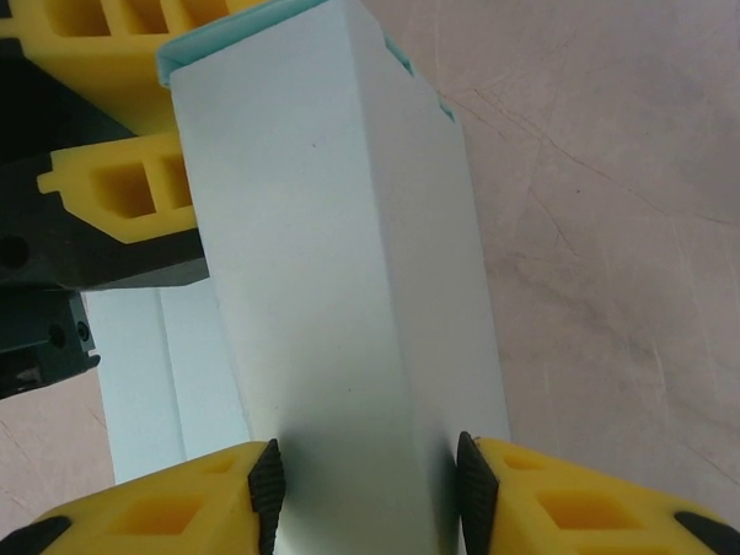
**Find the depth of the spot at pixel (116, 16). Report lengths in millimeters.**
That's 93 mm.

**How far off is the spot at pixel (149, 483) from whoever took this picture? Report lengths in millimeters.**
I'd say 71 mm.

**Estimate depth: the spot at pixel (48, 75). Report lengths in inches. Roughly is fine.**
Maybe 4 in.

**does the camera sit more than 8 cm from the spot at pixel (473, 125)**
Yes

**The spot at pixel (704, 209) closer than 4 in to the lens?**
No

